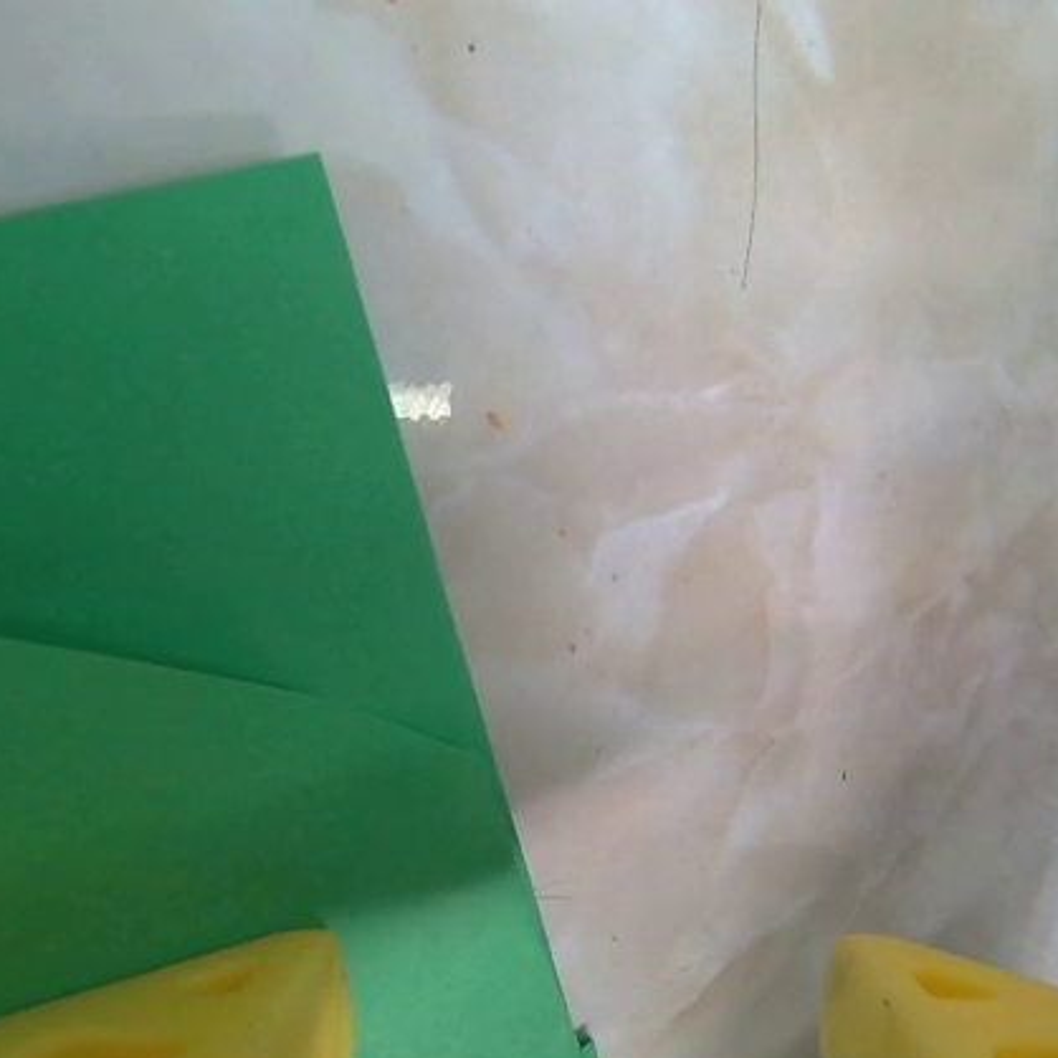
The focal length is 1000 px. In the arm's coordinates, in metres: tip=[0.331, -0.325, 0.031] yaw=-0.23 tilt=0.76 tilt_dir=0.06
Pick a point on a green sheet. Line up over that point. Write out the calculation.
Green sheet: at (89, 429)
Going straight down, the gripper lands at: (487, 914)
Error right in the picture ≈ -0.033 m
Error up in the picture ≈ 0.052 m
Picture right, in the arm's axes = (cos(yaw), sin(yaw)) = (cos(-0.23), sin(-0.23)) = (0.974, -0.228)
Picture up, in the arm's axes = (-sin(yaw), cos(yaw)) = (0.228, 0.974)
Move = error right * picture right + error up * picture up = -0.033 * (0.974, -0.228) + 0.052 * (0.228, 0.974) = (-0.020, 0.058) m
Target = tip + move = (0.331, -0.325) + (-0.020, 0.058) = (0.311, -0.267) m
Distance to move = sqrt((-0.020)^2 + 0.058^2) = 0.061 m
Already lined up (within 0.02 m)? 0.061 >= 0.02, so no
